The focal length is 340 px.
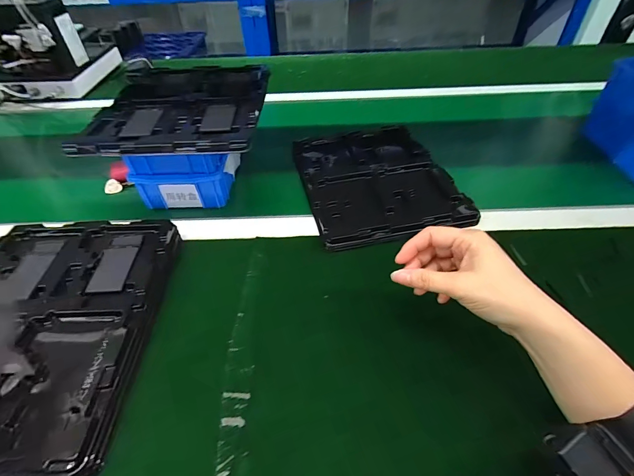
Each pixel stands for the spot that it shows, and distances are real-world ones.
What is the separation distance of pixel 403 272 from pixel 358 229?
0.518ft

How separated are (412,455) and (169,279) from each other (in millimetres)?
319

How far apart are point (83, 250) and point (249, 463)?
318 mm

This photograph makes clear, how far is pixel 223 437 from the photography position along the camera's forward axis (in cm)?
29.1

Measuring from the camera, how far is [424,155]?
58.8cm

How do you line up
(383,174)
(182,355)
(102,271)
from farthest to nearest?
(383,174)
(102,271)
(182,355)

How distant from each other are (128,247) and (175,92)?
252 millimetres

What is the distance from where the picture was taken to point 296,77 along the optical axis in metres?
0.99

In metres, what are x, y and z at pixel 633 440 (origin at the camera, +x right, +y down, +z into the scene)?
(0.214, 0.137, 0.228)

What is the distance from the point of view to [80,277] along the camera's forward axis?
380 mm

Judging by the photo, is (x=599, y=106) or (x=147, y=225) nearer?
(x=147, y=225)

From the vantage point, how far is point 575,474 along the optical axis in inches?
8.65

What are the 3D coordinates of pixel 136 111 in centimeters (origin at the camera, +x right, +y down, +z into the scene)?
(-24.5, -17.1, 45.8)

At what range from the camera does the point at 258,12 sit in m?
2.29

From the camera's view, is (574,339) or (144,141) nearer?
(574,339)

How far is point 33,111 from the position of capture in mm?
830

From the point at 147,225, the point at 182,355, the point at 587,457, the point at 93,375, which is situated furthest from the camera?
the point at 147,225

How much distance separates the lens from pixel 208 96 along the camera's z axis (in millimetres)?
493

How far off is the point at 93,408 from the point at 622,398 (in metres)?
0.40

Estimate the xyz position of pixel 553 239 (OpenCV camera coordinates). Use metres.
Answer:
(0.310, 0.002, 0.442)

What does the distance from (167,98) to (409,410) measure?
0.52 metres

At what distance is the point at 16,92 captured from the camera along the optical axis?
2.658 ft
